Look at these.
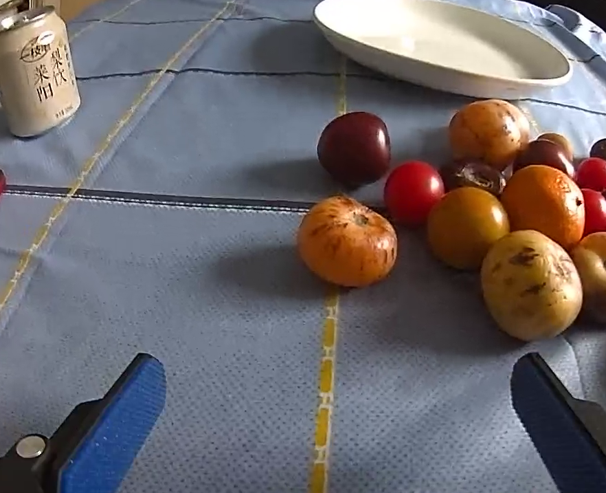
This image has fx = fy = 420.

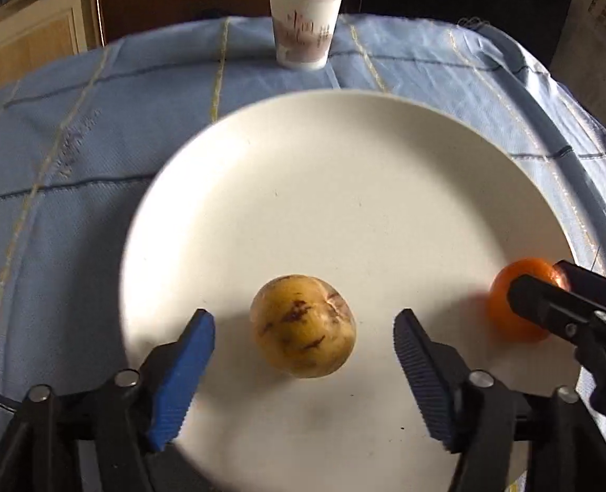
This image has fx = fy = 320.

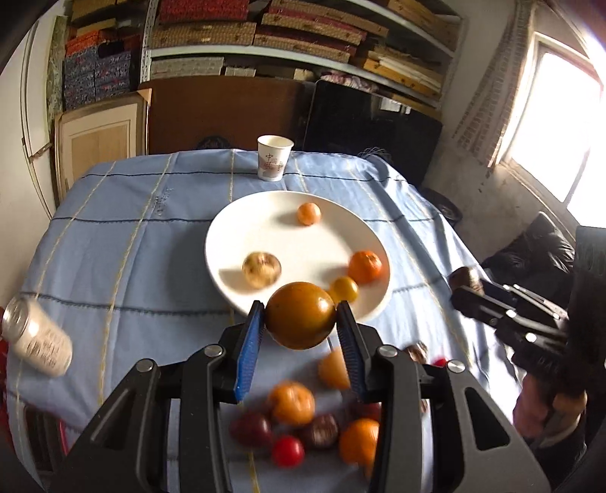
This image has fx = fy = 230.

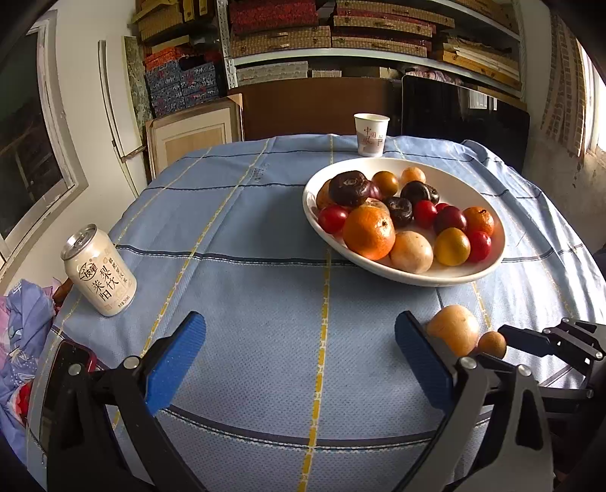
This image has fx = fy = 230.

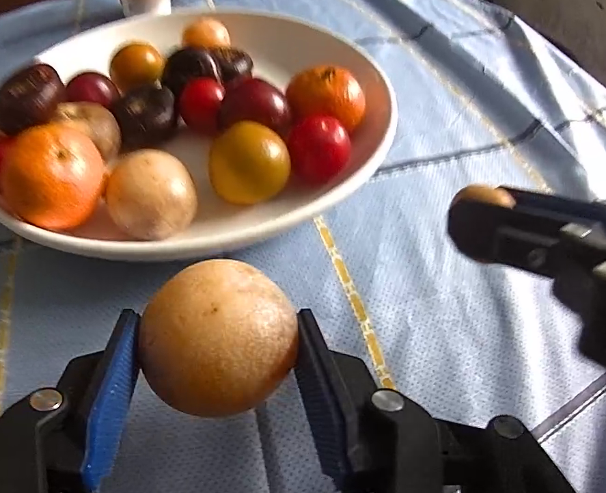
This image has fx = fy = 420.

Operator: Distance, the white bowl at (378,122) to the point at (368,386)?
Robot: ~16.0 centimetres
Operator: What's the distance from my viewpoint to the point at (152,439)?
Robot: ~13.7 centimetres
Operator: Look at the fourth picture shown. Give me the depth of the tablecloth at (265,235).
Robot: ~27.3 centimetres
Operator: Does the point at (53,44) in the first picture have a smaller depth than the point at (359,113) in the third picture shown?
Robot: Yes
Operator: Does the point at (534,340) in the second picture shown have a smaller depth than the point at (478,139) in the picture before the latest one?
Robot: Yes
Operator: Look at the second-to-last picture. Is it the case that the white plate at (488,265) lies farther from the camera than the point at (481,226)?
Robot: No
